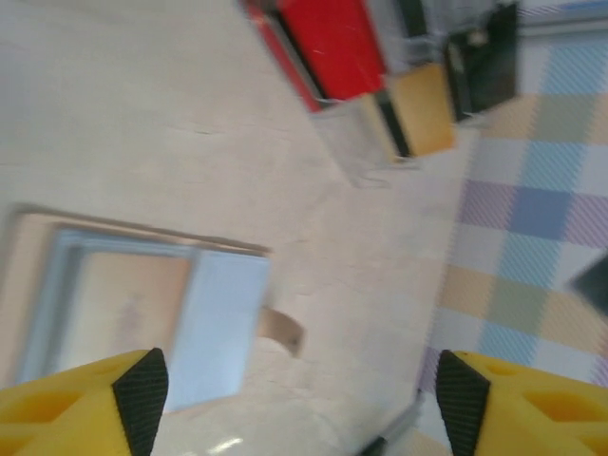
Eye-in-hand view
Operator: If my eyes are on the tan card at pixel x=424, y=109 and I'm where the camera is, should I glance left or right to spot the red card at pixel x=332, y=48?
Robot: left
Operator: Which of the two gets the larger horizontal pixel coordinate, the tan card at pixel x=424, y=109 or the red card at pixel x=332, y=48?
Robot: the tan card
